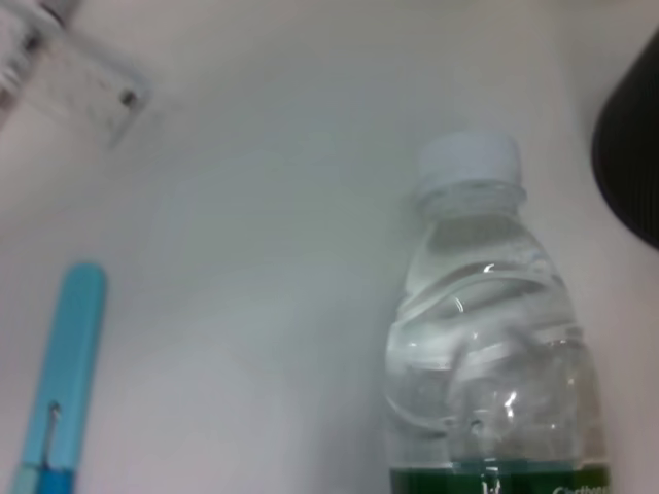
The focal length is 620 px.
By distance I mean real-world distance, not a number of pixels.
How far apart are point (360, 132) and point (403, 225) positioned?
4.0 centimetres

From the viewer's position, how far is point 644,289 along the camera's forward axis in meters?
0.214

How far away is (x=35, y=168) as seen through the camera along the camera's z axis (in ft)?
0.782

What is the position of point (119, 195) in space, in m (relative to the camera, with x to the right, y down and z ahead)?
(-0.081, -0.020, 0.234)

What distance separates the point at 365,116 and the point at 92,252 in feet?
0.369

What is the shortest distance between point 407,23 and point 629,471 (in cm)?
17.8

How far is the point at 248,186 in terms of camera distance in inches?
9.12

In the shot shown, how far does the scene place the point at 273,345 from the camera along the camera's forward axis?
0.216m

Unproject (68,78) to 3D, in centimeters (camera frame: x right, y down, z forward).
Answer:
(-10.0, -6.4, 23.6)

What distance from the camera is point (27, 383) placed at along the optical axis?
0.218 meters

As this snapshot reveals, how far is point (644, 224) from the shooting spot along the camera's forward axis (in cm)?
21.2

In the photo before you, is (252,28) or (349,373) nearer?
(349,373)

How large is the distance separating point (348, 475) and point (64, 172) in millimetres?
152

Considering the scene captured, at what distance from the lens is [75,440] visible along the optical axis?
20.8cm

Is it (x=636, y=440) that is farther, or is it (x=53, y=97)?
(x=53, y=97)

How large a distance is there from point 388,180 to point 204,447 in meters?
0.113

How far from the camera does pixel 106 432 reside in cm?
21.2

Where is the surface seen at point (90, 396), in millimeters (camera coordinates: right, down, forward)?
(-84, 51, 215)

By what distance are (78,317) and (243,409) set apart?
0.066m

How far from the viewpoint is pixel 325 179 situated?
231 mm
